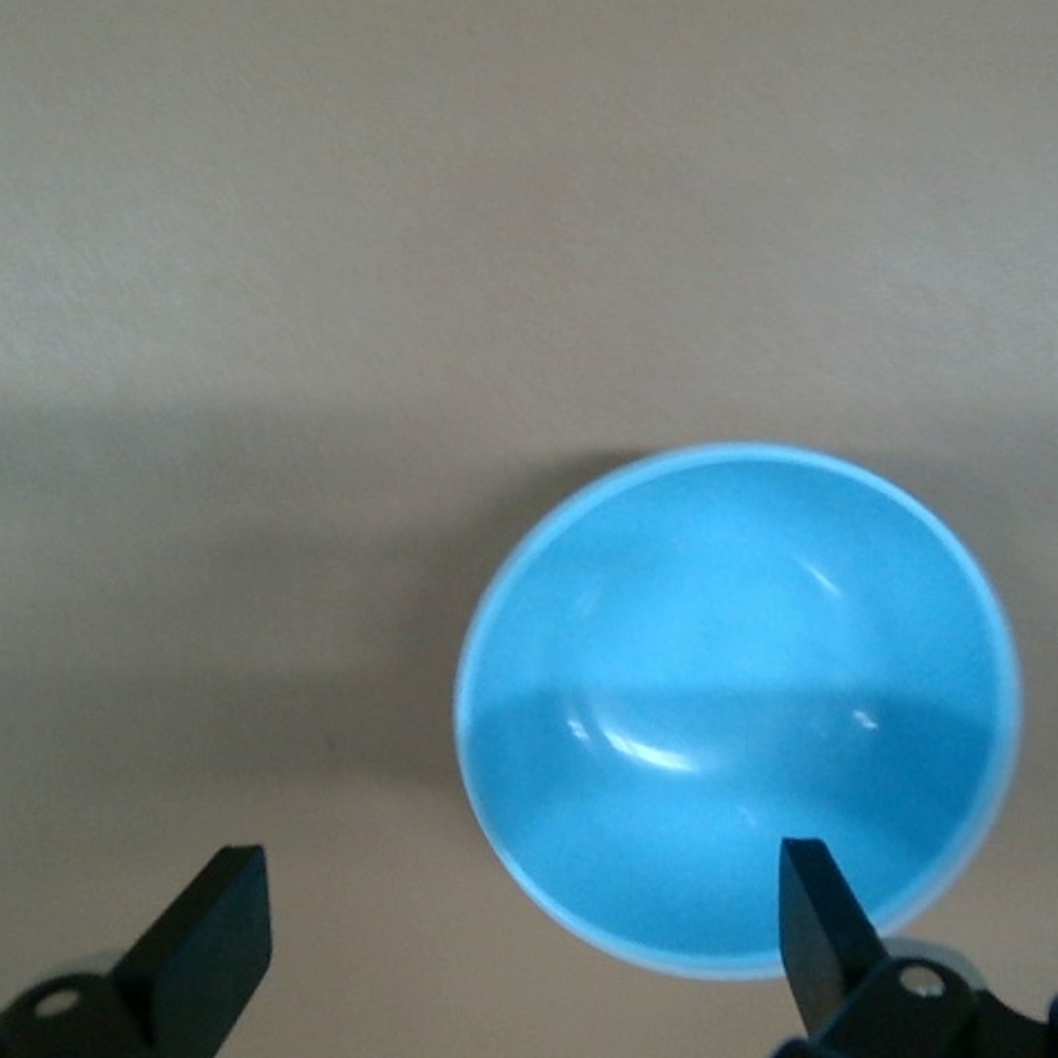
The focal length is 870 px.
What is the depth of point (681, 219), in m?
0.239
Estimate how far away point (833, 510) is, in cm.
21.8
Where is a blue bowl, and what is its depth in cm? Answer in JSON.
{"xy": [742, 646], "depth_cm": 25.6}
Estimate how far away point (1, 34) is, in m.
0.229
